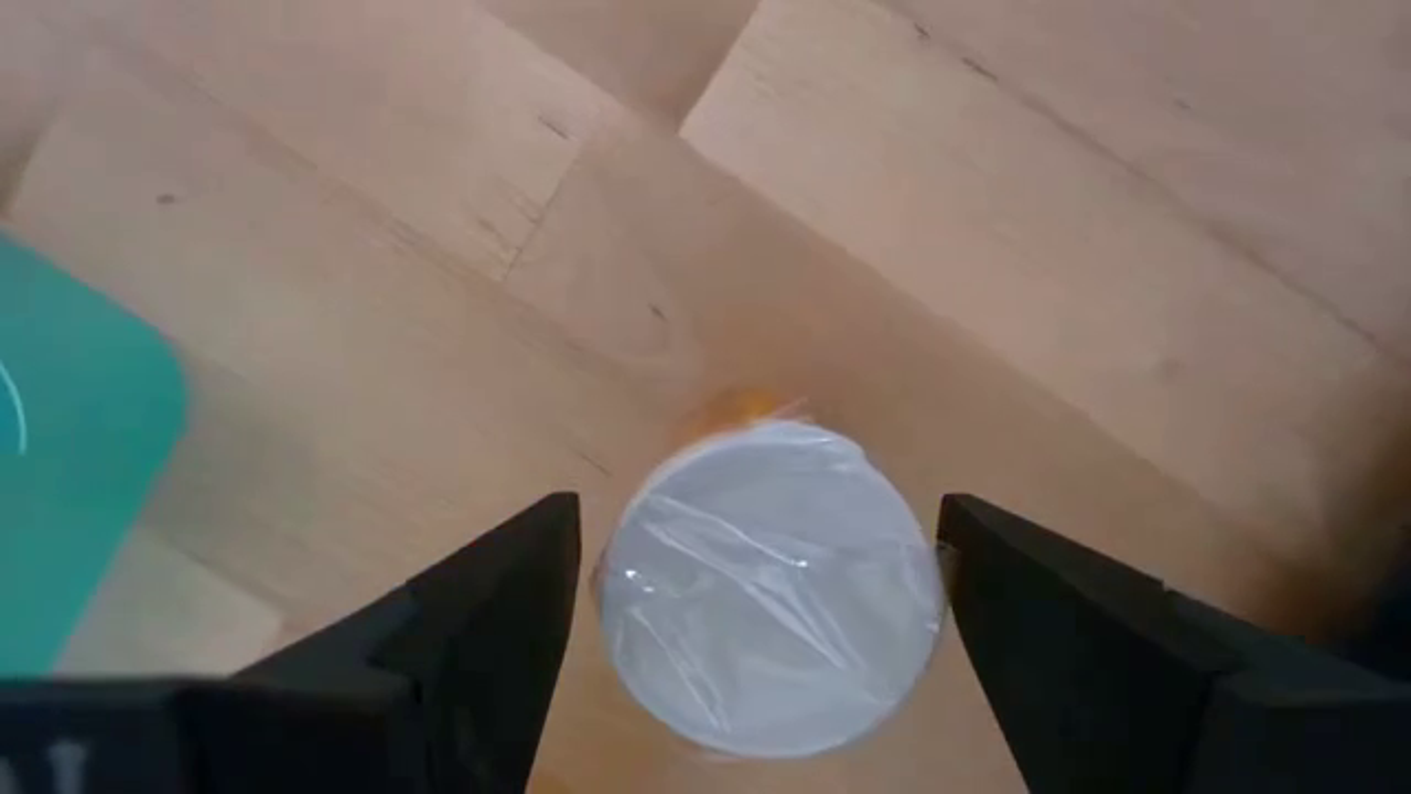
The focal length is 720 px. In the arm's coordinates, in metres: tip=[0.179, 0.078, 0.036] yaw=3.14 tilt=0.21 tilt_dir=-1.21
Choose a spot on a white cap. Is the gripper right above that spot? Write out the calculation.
White cap: at (768, 596)
Where the gripper would land: (772, 513)
Offset right in the image ≈ -0.001 m
Offset up in the image ≈ -0.006 m
Image right, in the arm's axes = (cos(yaw), sin(yaw)) = (cos(3.14), sin(3.14)) = (-1.000, 0.002)
Image up, in the arm's axes = (-sin(yaw), cos(yaw)) = (-0.002, -1.000)
Move = offset right × image right + offset up × image up = -0.001 × (-1.000, 0.002) + (-0.006) × (-0.002, -1.000) = (0.001, 0.006) m
Goal = tip + move = (0.179, 0.078) + (0.001, 0.006) = (0.180, 0.084) m
Length of the move = √(0.001² + 0.006²) = 0.006 m
Lined up (within 0.02 m)? 0.006 < 0.02, so yes
